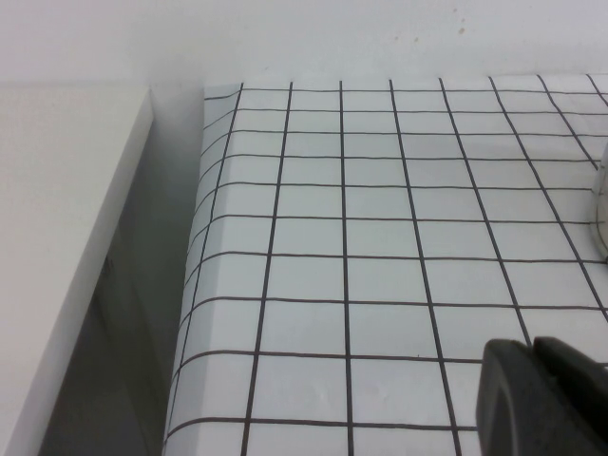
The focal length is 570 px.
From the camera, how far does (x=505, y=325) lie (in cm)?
32.1

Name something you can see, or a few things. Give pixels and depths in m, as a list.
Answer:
- white ledge (57, 228): 0.378 m
- pot (601, 214): 0.360 m

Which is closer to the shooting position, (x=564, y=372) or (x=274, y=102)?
(x=564, y=372)

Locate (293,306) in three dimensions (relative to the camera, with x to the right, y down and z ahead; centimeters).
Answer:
(-0.4, 4.1, 33.0)

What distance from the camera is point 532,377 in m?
0.093

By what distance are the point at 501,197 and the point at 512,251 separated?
6.0cm

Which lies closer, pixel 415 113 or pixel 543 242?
pixel 543 242

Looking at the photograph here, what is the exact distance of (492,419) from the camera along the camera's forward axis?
0.338 feet

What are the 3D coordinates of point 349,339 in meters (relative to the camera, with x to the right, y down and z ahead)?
(0.026, 0.057, 0.312)

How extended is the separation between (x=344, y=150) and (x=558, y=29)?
25.6cm

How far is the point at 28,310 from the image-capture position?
0.322 meters

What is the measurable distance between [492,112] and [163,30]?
0.996ft

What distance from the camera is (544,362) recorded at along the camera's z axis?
0.323 ft

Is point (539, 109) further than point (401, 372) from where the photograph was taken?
Yes

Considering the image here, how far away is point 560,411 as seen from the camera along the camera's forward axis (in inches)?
3.26

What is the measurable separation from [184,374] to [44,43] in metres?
0.373

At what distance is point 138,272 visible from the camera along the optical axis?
0.689 meters

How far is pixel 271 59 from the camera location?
0.546 m
